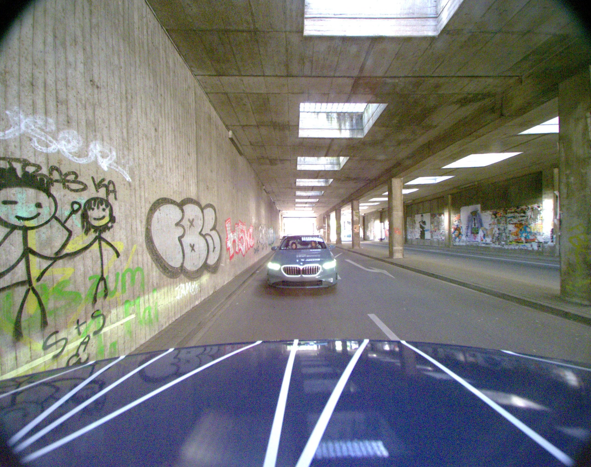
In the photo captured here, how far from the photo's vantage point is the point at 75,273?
6.66 feet

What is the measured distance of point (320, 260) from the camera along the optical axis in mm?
5660

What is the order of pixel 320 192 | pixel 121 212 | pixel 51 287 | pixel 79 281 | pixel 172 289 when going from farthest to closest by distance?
pixel 320 192 > pixel 172 289 > pixel 121 212 > pixel 79 281 > pixel 51 287

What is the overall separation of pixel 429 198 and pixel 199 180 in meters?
21.7

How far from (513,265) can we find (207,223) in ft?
41.7

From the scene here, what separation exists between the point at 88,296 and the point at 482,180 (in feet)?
64.7

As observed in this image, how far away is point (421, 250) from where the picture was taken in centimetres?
1727

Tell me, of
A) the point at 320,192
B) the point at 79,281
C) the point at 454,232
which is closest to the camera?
the point at 79,281

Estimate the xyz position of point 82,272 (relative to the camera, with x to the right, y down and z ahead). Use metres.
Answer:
(-2.14, 0.37, 2.08)

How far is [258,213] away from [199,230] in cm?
791

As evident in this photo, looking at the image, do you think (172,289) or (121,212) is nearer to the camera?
(121,212)

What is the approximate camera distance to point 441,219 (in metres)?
19.0

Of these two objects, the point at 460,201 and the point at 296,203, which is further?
the point at 296,203

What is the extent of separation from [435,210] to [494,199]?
5939 mm

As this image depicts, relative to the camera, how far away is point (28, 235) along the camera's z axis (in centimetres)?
167

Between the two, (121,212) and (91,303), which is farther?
(121,212)

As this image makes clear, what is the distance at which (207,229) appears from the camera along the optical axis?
5.06m

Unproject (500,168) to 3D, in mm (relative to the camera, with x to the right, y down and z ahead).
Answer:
(10951, -3631, 11158)

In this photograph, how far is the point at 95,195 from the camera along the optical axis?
2220 mm

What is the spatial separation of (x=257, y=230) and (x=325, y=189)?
6344 mm

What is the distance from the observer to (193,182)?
441 cm

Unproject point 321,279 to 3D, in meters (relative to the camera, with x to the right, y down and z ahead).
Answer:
(0.59, 1.05, 4.98)

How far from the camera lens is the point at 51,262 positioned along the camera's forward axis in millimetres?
1829
